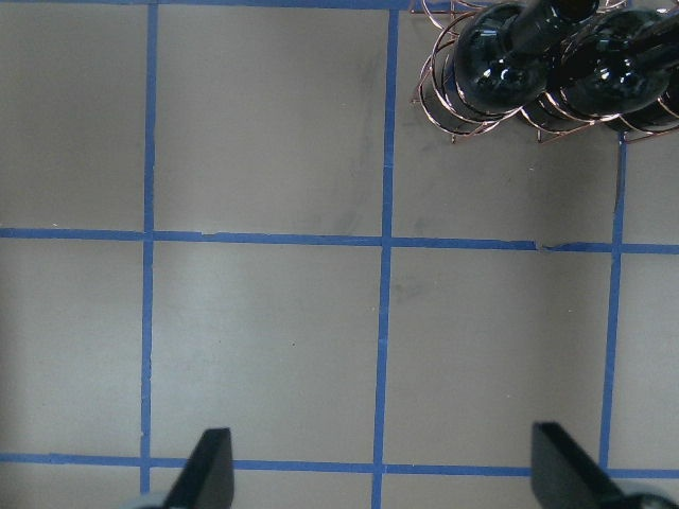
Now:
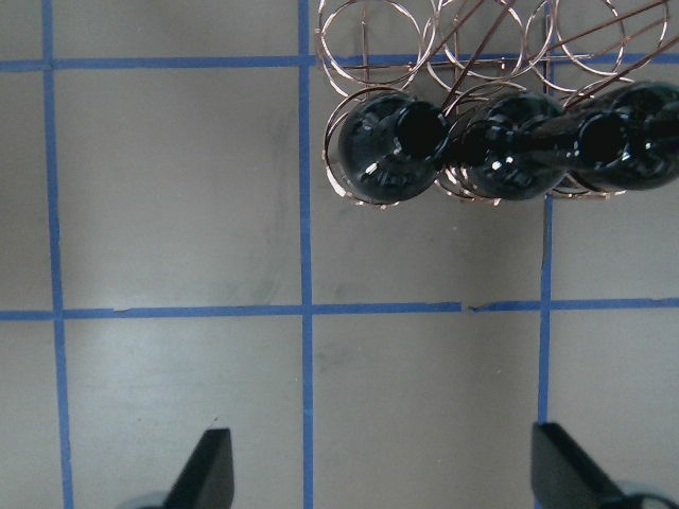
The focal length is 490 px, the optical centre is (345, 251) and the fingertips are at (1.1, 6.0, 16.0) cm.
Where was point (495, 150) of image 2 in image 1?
[606, 59]
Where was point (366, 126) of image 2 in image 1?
[485, 34]
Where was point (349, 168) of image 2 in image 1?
[466, 75]
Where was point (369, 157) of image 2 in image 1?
[488, 60]
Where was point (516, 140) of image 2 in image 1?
[630, 45]
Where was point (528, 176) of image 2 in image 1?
[637, 82]
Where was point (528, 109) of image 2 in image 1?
[636, 20]
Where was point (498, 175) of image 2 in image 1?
[605, 85]
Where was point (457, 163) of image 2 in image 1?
[556, 88]
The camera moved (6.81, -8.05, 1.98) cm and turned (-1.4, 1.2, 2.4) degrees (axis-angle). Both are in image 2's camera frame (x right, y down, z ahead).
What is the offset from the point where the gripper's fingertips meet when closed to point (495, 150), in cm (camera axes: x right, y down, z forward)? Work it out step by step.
Match in image 1: (606, 59)
Lens distortion: small
With the camera's turn undone = (606, 59) rotated by (1.4, -1.2, -2.4) degrees = (587, 37)
Disparity in y = 37 − 150 = -113 px
Pixels from centre = 37 − 251 = -214 px
Depth = (focal length × move down − pixels from centre × move ahead) ÷ disparity = (490 × (-8.05) − (-214) × 1.98) ÷ (-113) = (-3944.5 − (-423.72)) ÷ (-113) = -3520.78 ÷ (-113) = 31.2 cm
Right of the camera = (x − centre x) × depth ÷ focal length = (495 − 345) × 31.2 ÷ 490 = 9.6 cm
Down from the camera = (y − centre y) × depth ÷ focal length = (150 − 251) × 31.2 ÷ 490 = -6.4 cm
Offset = (right, down, depth) − fingertips = (9.6, -6.4, 31.2) − (1.1, 6.0, 16.0) = (8.5, -12.4, 15.2) cm
Would closing now pinch that exact spot? no
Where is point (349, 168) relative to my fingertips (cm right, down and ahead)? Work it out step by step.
Match in image 1: (466, 75)
Lens distortion: small
With the camera's turn undone = (466, 75) rotated by (1.4, -1.2, -2.4) degrees = (448, 58)
Disparity in y = 58 − 168 = -110 px
Pixels from centre = 58 − 251 = -193 px
Depth = (focal length × move down − pixels from centre × move ahead) ÷ disparity = (490 × (-8.05) − (-193) × 1.98) ÷ (-110) = (-3944.5 − (-382.14)) ÷ (-110) = -3562.36 ÷ (-110) = 32.4 cm
Right of the camera = (x − centre x) × depth ÷ focal length = (349 − 345) × 32.4 ÷ 490 = 0.3 cm
Down from the camera = (y − centre y) × depth ÷ focal length = (168 − 251) × 32.4 ÷ 490 = -5.5 cm
Offset = (right, down, depth) − fingertips = (0.3, -5.5, 32.4) − (1.1, 6.0, 16.0) = (-0.8, -11.5, 16.4) cm
Would closing now pinch that exact spot? no
